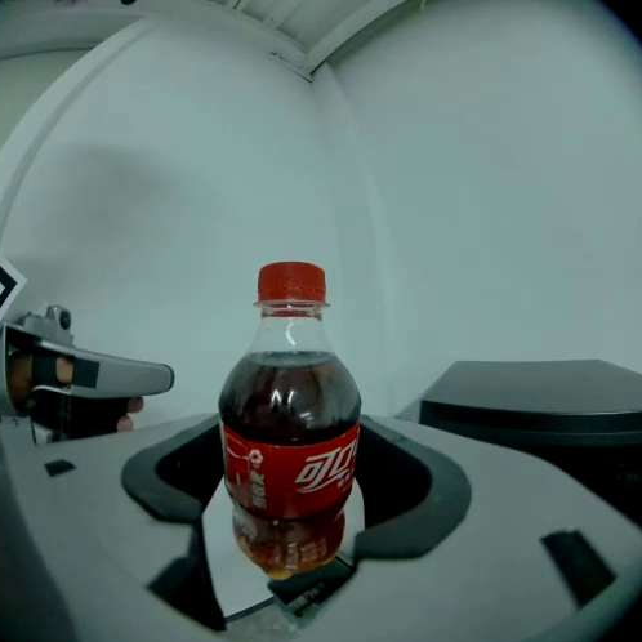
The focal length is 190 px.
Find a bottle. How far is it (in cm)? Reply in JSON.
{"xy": [289, 400], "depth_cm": 5.9}
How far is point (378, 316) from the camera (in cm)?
55.5
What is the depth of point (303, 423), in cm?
5.6
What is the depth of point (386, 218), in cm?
55.3
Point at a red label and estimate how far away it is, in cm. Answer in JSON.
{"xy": [277, 482], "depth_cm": 5.5}
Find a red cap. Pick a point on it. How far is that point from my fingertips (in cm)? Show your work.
Where the fingertips would meet: pixel (281, 417), depth ~ 10.7 cm
Red cap: pixel (284, 280), depth ~ 7.1 cm
Forward = object depth - fingertip depth = 7.1 - 10.7 = -3.6 cm
Right of the fingertips ~ 0.4 cm
Down from the fingertips ~ -7.0 cm
Straight-line distance = sqrt(forward**2 + right**2 + down**2) = sqrt((-3.6)**2 + 0.4**2 + (-7.0)**2) = 7.9 cm
